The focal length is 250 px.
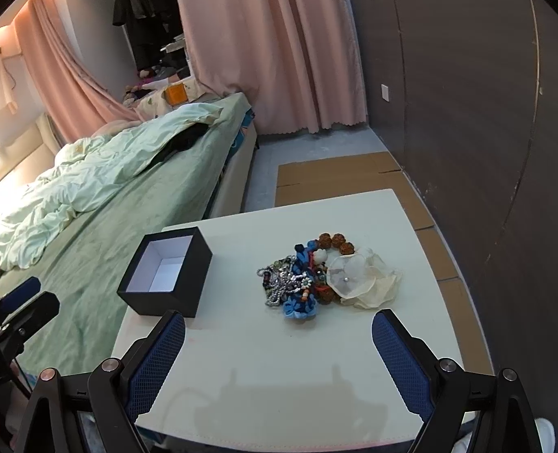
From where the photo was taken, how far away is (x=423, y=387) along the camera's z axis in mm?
56

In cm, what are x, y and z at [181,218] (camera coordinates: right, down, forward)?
(-23.2, -2.2, 56.6)

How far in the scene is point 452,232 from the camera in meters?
0.74

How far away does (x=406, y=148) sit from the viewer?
106.8 cm

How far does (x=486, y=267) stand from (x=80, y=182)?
1.43 meters

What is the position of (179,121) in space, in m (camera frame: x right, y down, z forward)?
(-0.369, -0.400, 0.830)

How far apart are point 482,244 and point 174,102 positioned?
5.516ft

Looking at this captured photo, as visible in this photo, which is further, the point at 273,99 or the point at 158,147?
the point at 273,99

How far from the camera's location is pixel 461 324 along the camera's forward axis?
0.56 metres

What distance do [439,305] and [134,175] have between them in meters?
0.90

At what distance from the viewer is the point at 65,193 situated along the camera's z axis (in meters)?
0.69

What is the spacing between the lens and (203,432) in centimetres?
18.1

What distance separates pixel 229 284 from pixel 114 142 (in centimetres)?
126.6

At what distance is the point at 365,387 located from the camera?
0.625ft

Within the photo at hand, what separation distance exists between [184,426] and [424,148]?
1.11 m

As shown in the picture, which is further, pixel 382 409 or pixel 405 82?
pixel 405 82

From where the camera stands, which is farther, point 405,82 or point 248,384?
point 405,82

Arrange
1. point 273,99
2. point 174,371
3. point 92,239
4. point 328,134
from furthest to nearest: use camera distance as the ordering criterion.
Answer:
point 328,134 → point 273,99 → point 92,239 → point 174,371

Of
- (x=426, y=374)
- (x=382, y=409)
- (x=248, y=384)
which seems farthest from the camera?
(x=248, y=384)

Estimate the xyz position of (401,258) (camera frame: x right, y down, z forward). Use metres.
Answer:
(0.154, 0.038, 0.289)

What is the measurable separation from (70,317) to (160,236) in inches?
10.68

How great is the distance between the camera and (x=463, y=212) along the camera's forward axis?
0.65 metres

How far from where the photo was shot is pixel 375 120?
147.6 centimetres
